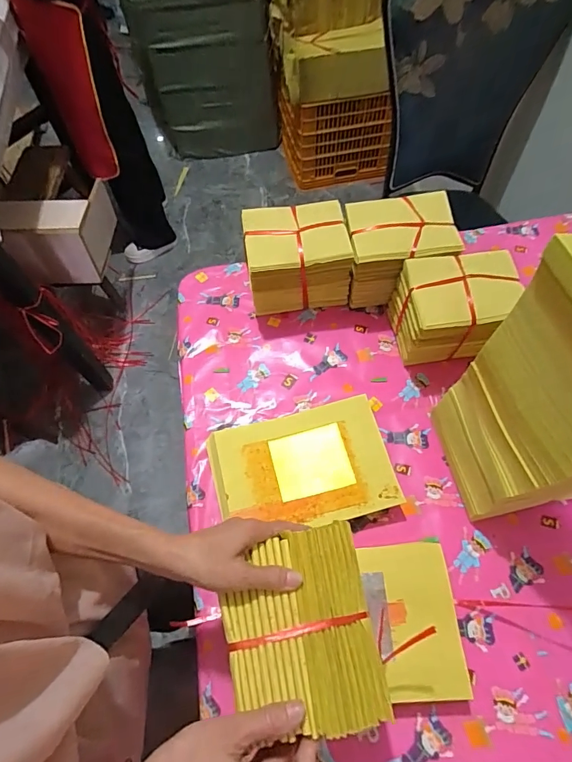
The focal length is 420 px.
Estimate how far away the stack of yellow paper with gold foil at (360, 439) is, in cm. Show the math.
Edge pixels: (216, 494), (387, 450)
Real span ≈ 24.8 cm
Span in pixels = √((387 − 216)² + (494 − 450)²) = 177 px
Distance from the camera = focal length × real span / span in pixels = 420 × 24.8 / 177 = 58.8 cm
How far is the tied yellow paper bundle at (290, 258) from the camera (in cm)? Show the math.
Edge pixels: (246, 263), (352, 250)
Real span ≈ 18.1 cm
Span in pixels = √((352 − 246)² + (263 − 250)²) = 107 px
Distance from the camera = focal length × real span / span in pixels = 420 × 18.1 / 107 = 71.0 cm
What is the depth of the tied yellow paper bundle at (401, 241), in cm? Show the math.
Edge pixels: (352, 247), (464, 247)
Real span ≈ 18.6 cm
Span in pixels = 464 − 352 = 112 px
Distance from the camera = focal length × real span / span in pixels = 420 × 18.6 / 112 = 69.8 cm
